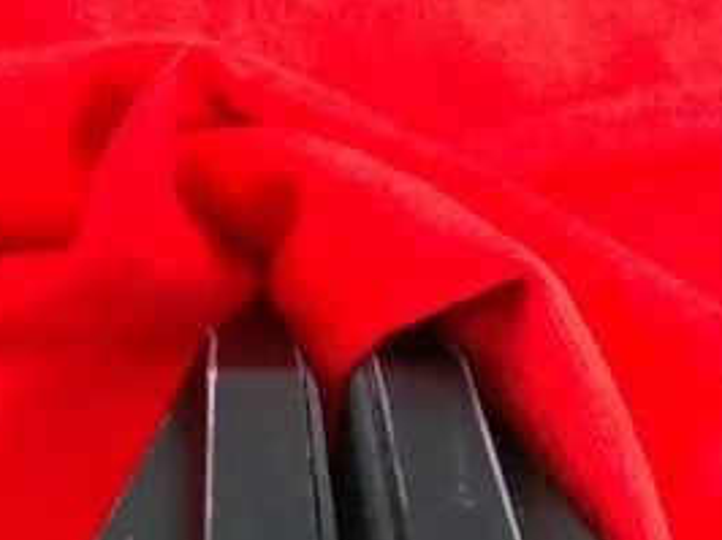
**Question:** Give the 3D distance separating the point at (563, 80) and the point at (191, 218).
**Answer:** approximately 6 cm

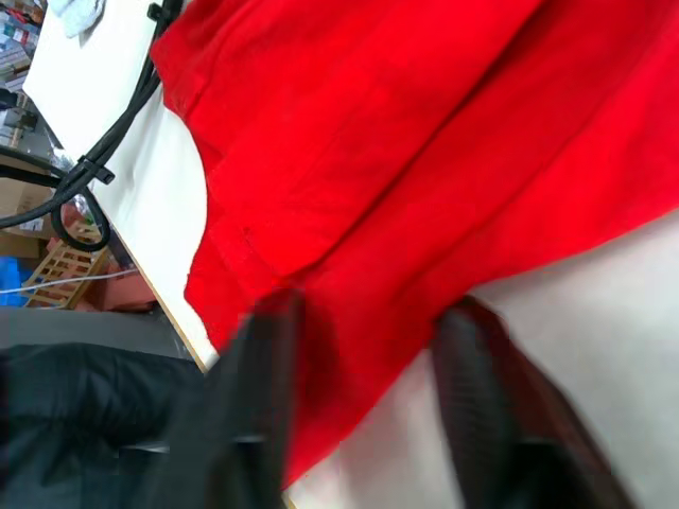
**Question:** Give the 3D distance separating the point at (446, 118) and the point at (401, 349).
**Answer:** approximately 5 cm

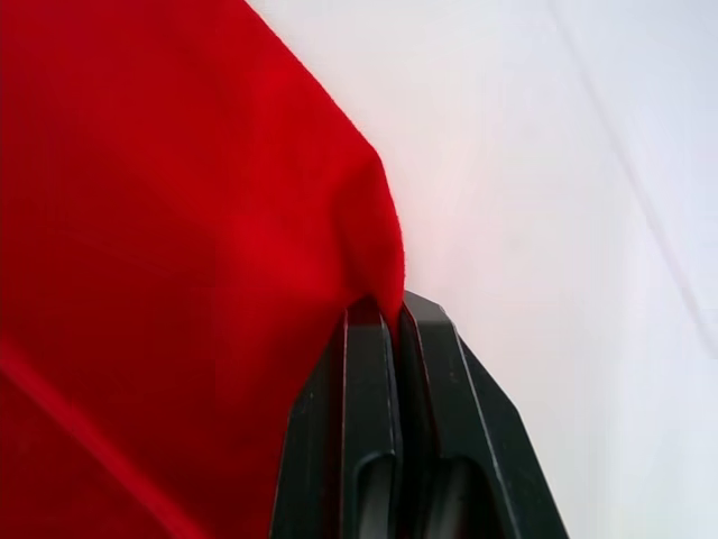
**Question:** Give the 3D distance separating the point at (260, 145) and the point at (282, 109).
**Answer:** approximately 1 cm

